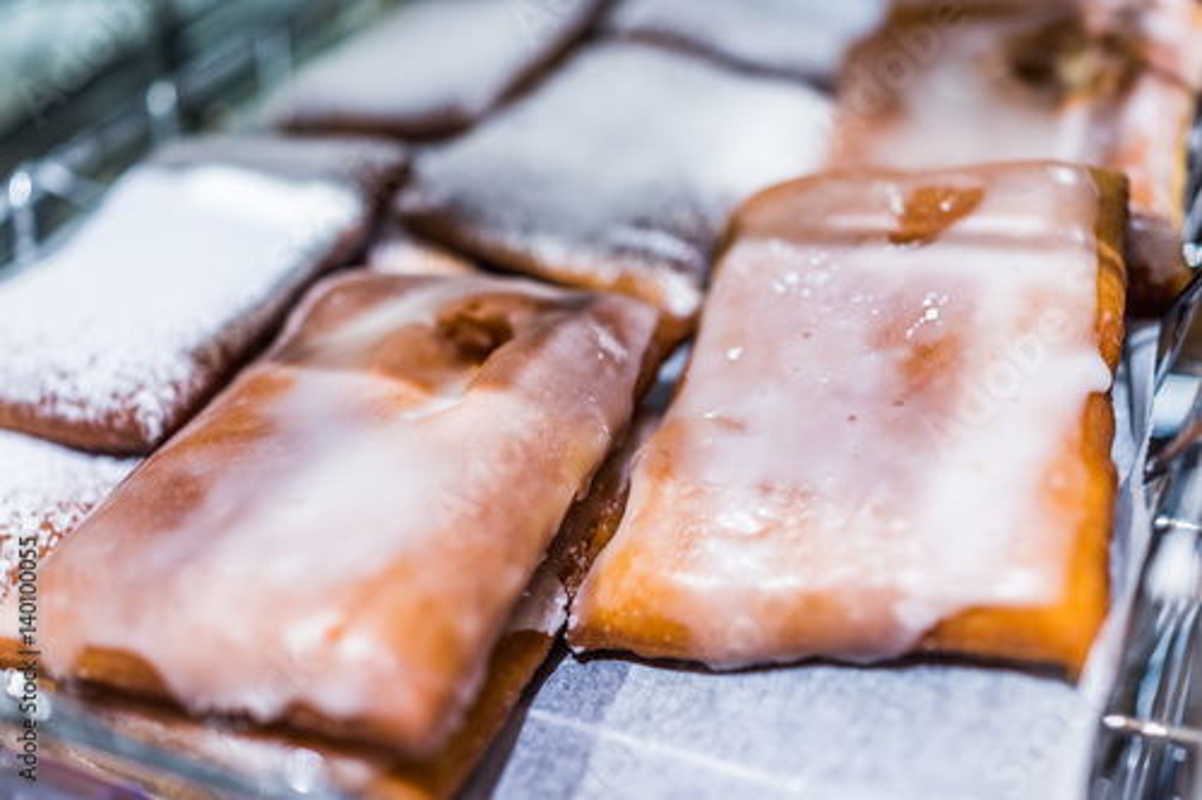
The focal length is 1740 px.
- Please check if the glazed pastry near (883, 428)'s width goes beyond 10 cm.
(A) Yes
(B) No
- (B) No
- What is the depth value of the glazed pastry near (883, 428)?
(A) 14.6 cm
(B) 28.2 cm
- (B) 28.2 cm
